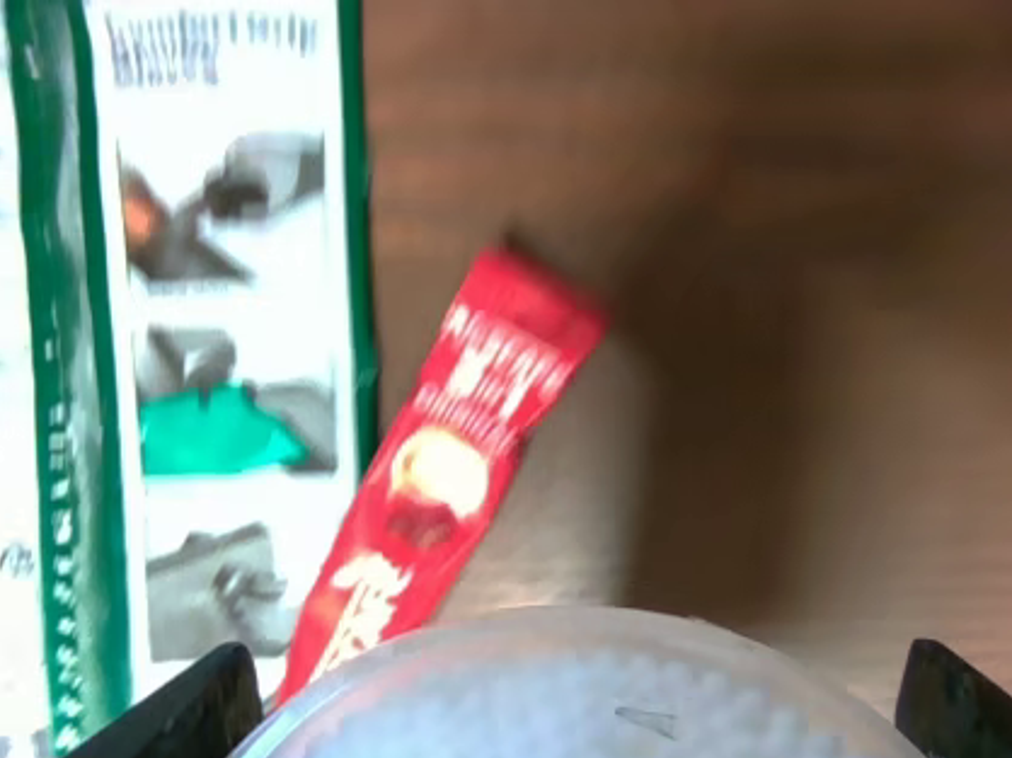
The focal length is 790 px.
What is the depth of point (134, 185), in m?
0.19
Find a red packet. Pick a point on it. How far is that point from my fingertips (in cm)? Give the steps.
Where the fingertips would meet: at (567, 721), depth ≈ 9.5 cm
Red packet: at (519, 335), depth ≈ 18.1 cm
Forward = object depth − fingertip depth = 18.1 − 9.5 = 8.6 cm
Right of the fingertips ≈ -1.1 cm
Down from the fingertips ≈ -5.7 cm
Straight-line distance = √(forward² + right² + down²) = √(8.6² + (-1.1)² + (-5.7)²) = 10.4 cm
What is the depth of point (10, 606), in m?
0.20
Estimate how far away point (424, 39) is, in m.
0.19
